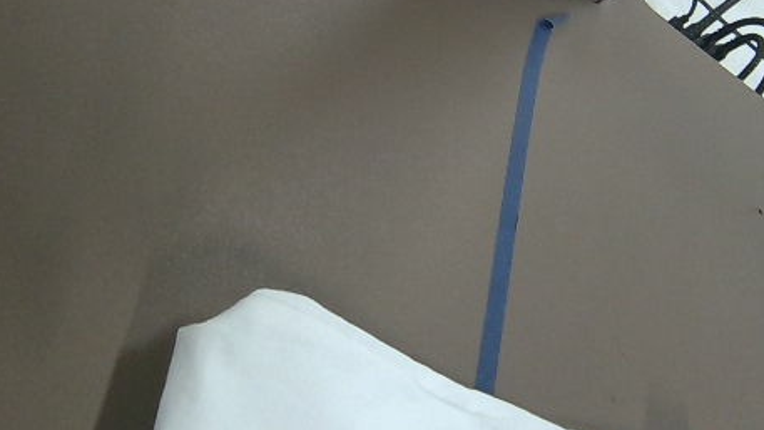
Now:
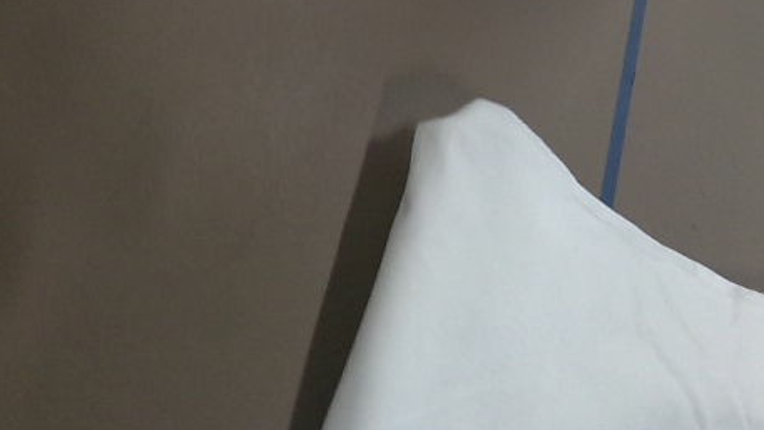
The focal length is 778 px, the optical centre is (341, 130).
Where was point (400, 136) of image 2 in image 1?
[163, 343]
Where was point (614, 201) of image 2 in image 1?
[496, 383]
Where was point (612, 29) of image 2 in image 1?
[484, 165]
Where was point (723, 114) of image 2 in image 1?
[643, 251]
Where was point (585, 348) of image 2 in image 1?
out of view
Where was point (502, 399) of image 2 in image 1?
out of view
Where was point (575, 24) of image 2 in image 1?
[431, 164]
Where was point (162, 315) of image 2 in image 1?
out of view
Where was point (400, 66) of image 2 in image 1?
[167, 247]
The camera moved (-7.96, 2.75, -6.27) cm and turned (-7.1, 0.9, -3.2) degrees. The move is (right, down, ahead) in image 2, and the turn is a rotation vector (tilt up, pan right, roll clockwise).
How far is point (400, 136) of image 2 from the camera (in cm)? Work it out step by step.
Same point in image 1: (163, 343)
Lens distortion: small
Without the rotation = (163, 343) rotated by (7.1, -0.9, 3.2) degrees = (146, 233)
Shift in x = 146 - 400 = -254 px
Pixels from centre = 146 - 341 = -195 px
Depth = (focal length * move right - pixels from centre * move ahead) / shift = (778 * (-7.96) - (-195) * (-6.27)) / (-254) = (-6192.88 - 1222.65) / (-254) = -7415.53 / (-254) = 29.2 cm
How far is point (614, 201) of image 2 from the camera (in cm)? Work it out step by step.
Same point in image 1: (496, 383)
Lens distortion: small
Without the rotation = (496, 383) rotated by (7.1, -0.9, 3.2) degrees = (467, 287)
Shift in x = 467 - 614 = -147 px
Pixels from centre = 467 - 341 = 126 px
Depth = (focal length * move right - pixels from centre * move ahead) / shift = (778 * (-7.96) - 126 * (-6.27)) / (-147) = (-6192.88 - (-790.02)) / (-147) = -5402.86 / (-147) = 36.8 cm
